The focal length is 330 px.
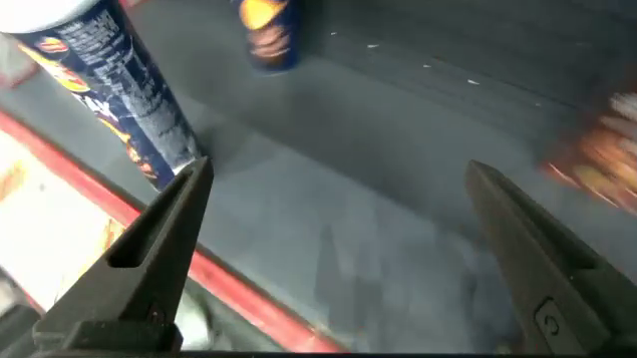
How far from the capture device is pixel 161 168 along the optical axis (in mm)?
302

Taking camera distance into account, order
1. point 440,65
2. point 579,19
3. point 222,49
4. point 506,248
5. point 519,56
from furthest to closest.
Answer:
1. point 222,49
2. point 440,65
3. point 519,56
4. point 579,19
5. point 506,248

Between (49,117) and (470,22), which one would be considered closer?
(470,22)

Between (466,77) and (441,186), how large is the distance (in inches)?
4.98

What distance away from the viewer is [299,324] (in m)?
0.286

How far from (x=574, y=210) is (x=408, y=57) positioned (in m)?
0.242

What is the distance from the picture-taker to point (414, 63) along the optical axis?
15.46 inches

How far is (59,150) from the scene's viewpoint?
372 mm

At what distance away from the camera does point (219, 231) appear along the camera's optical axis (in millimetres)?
326

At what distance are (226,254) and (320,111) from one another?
0.653 feet

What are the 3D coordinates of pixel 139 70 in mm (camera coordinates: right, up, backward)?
(-127, 77, -231)

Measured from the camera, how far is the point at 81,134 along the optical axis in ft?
1.250

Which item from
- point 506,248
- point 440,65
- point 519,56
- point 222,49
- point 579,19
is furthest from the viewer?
point 222,49

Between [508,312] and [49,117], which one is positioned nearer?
[508,312]

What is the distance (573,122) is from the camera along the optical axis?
339 millimetres

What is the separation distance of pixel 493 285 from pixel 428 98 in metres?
0.226

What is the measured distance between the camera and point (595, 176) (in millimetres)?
328

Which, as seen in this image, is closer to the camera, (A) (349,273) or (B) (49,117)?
(A) (349,273)

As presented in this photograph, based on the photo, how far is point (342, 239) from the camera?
321 mm

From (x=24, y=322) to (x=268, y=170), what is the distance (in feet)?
1.289

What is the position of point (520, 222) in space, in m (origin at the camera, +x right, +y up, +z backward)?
(0.055, -0.012, -0.089)

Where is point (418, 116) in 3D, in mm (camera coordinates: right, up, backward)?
(121, 75, -395)

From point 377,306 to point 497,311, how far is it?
104mm
